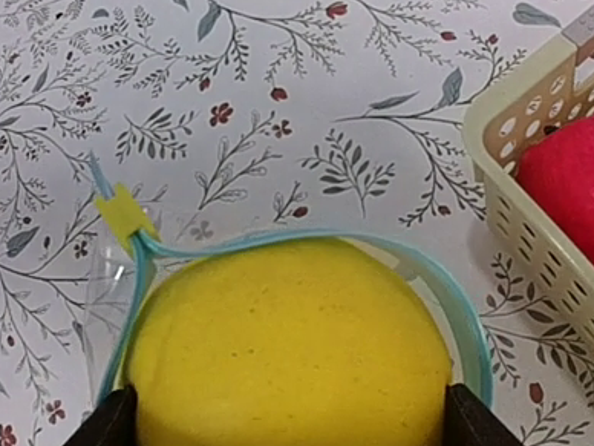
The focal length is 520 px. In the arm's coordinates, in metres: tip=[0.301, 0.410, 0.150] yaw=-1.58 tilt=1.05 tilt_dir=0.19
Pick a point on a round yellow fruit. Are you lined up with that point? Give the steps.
Round yellow fruit: pixel (288, 364)
Spot straight below the gripper: (289, 415)
Gap right in the picture ~ 0.007 m
Gap up in the picture ~ 0.007 m
Picture right, in the arm's axes = (cos(yaw), sin(yaw)) = (cos(-1.58), sin(-1.58)) = (-0.009, -1.000)
Picture up, in the arm's axes = (-sin(yaw), cos(yaw)) = (1.000, -0.009)
Move = gap right * picture right + gap up * picture up = 0.007 * (-0.009, -1.000) + 0.007 * (1.000, -0.009) = (0.007, -0.007) m
New position = tip + move = (0.301, 0.410) + (0.007, -0.007) = (0.308, 0.403) m
Distance to move = sqrt(0.007**2 + (-0.007)**2) = 0.010 m
Lined up (within 0.02 m)? 0.010 < 0.02, so yes
